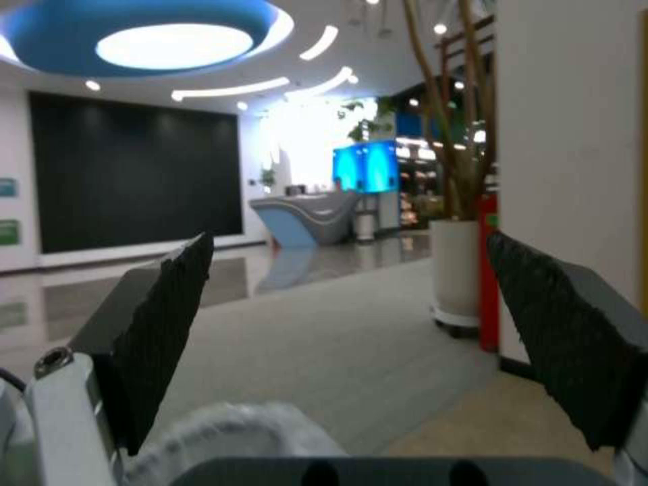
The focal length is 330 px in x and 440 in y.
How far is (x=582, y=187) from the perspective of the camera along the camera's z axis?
1.130m

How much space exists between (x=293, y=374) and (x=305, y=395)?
7.69 inches

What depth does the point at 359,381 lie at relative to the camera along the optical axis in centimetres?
137.4

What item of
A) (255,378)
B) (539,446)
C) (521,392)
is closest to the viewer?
(539,446)

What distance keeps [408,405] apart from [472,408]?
215 millimetres

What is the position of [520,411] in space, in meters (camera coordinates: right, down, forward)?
(0.654, 0.424, 1.078)

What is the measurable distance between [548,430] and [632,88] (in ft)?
2.771

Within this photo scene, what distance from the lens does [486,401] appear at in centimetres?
115.1

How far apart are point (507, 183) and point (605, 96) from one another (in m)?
0.360

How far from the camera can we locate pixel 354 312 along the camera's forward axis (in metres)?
2.307

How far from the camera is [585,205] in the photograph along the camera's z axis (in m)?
1.123

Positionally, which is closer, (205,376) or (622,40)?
(622,40)

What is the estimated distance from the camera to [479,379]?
1.296 metres

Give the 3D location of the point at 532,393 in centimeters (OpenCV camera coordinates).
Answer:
(75.3, 41.2, 117.3)

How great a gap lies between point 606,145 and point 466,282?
2.496 feet

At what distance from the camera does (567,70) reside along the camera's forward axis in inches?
45.46

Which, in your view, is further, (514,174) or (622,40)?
(514,174)

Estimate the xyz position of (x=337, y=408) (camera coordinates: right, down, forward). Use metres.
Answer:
(0.045, 0.455, 1.191)

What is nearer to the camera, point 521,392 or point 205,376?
point 521,392

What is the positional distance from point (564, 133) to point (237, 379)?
1504mm

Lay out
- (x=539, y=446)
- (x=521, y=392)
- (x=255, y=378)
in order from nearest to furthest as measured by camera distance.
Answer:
(x=539, y=446)
(x=521, y=392)
(x=255, y=378)

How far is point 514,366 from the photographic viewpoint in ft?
4.354

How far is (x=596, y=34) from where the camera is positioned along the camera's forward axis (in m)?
1.088
